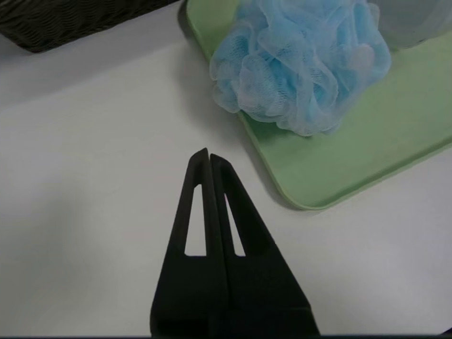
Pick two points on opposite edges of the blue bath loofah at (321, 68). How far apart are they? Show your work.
True size: about 14.1 cm
Edge pixels: (210, 68), (388, 68)
Apparent size = 388 - 210 = 178 px
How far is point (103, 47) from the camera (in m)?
0.326
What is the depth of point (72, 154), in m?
0.295
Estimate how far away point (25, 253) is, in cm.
27.0
